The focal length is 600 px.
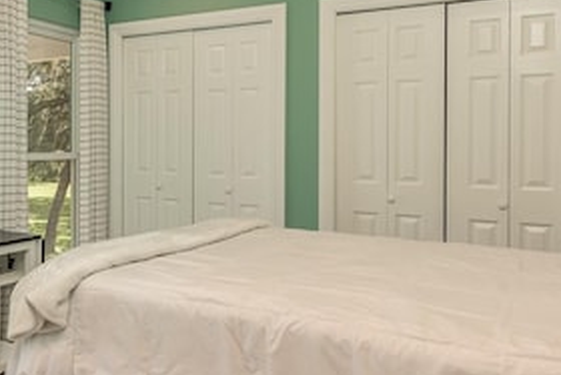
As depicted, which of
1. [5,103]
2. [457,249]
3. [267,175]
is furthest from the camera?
[267,175]

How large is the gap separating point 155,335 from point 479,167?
241 centimetres

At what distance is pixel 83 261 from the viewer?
1.80m

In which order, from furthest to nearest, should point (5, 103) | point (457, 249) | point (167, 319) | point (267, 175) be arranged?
point (267, 175)
point (5, 103)
point (457, 249)
point (167, 319)

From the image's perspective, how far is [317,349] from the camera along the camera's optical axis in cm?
146

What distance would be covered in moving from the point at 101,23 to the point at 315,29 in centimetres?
159

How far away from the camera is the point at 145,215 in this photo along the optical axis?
4290 mm

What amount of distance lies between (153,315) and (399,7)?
101 inches

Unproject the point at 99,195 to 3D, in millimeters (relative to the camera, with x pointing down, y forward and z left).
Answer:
(63, 4191, 1318)

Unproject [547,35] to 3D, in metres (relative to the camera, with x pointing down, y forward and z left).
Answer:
(-0.78, 3.35, -1.30)

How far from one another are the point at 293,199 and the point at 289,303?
2265mm

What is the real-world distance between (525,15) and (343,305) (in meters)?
2.38

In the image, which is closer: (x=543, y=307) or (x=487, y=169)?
(x=543, y=307)

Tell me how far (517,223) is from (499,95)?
673 millimetres

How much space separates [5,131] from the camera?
128 inches

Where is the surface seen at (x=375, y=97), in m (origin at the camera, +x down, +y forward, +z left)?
(-0.54, 3.68, -0.52)

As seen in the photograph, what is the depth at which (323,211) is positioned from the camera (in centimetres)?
375

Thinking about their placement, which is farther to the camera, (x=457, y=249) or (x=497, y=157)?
(x=497, y=157)

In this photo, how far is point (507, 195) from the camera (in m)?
3.49

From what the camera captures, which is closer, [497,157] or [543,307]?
[543,307]

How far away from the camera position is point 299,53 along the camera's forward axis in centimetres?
375

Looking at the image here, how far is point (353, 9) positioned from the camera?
3.62 metres

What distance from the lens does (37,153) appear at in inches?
149
